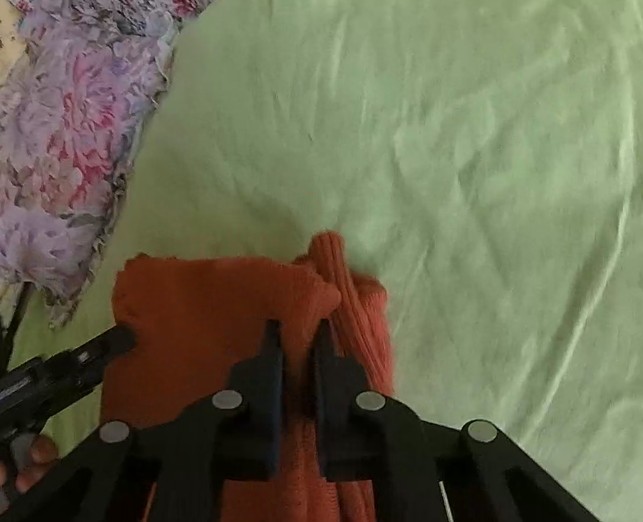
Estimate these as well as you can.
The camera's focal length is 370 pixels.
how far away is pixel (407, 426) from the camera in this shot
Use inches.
2.9 in
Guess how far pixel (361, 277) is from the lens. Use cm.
15.9 cm
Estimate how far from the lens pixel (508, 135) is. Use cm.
13.2 cm
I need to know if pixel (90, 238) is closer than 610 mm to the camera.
Yes
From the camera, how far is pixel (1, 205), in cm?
31.0 cm
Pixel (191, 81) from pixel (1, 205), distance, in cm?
29.0 cm
